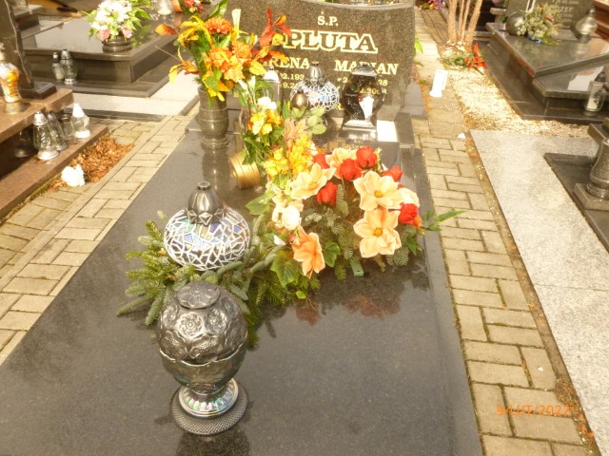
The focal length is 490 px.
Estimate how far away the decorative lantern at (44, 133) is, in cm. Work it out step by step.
Opposite edges: (37, 111), (50, 160)
Actual size ≈ 30.0 cm
Size in pixels = √((50 − 37)² + (160 − 111)²) = 51 px
Depth = focal length × actual size / size in pixels = 490 × 30.0 / 51 = 288.2 cm
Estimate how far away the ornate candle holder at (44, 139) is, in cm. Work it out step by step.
Opposite edges: (37, 112), (49, 160)
Actual size ≈ 30.0 cm
Size in pixels = √((49 − 37)² + (160 − 112)²) = 49 px
Depth = focal length × actual size / size in pixels = 490 × 30.0 / 49 = 300.0 cm
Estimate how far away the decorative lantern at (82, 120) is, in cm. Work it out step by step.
Opposite edges: (78, 103), (82, 139)
Actual size ≈ 23.8 cm
Size in pixels = √((82 − 78)² + (139 − 103)²) = 36 px
Depth = focal length × actual size / size in pixels = 490 × 23.8 / 36 = 323.9 cm
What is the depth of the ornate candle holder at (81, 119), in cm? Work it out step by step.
Opposite edges: (78, 103), (81, 139)
Actual size ≈ 23.7 cm
Size in pixels = √((81 − 78)² + (139 − 103)²) = 36 px
Depth = focal length × actual size / size in pixels = 490 × 23.7 / 36 = 322.6 cm
